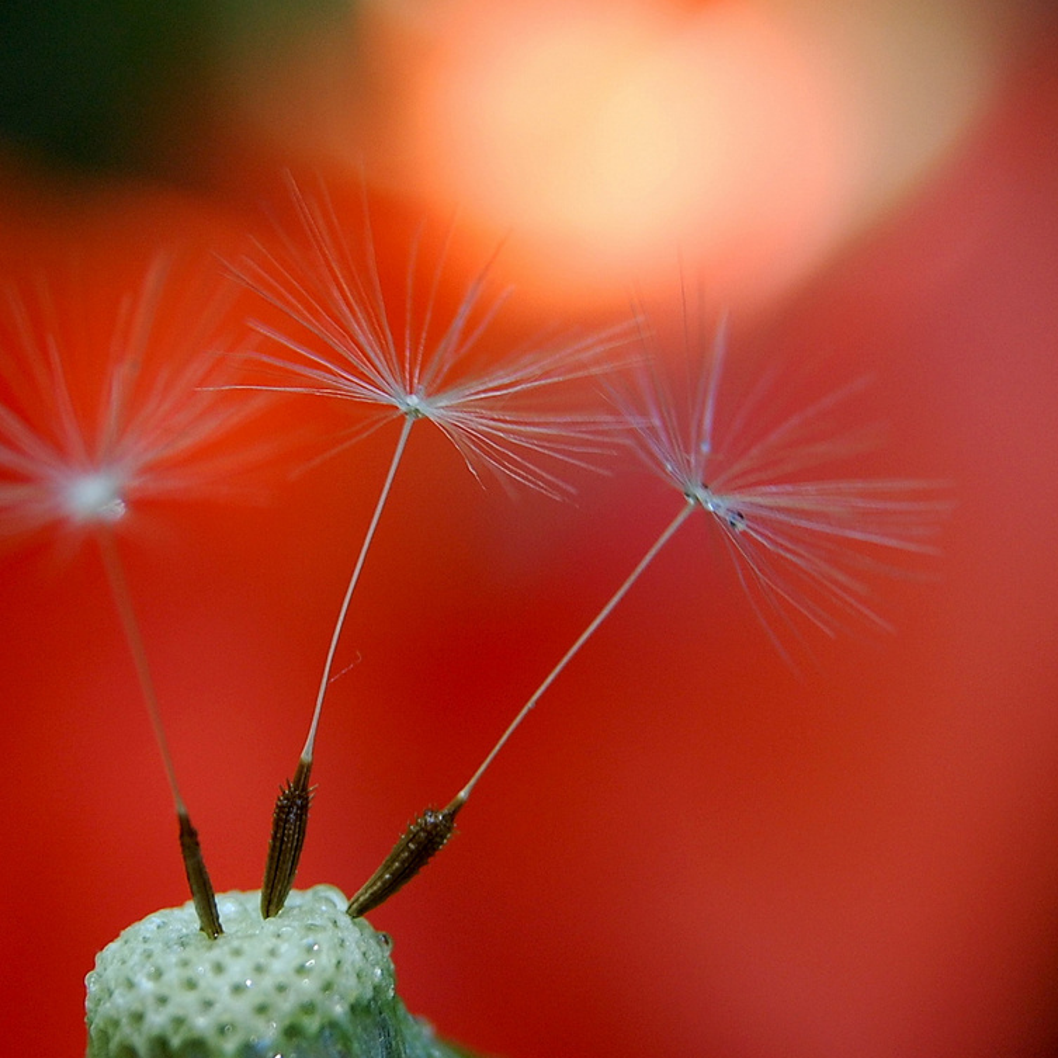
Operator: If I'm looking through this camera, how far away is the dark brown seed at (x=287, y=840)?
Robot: ~32 mm
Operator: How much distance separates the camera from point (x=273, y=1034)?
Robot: ~30 mm
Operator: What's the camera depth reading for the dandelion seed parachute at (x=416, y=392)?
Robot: ~38 mm
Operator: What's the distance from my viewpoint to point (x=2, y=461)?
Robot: ~39 mm
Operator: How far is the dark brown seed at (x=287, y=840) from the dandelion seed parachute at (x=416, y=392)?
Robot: ~11 mm
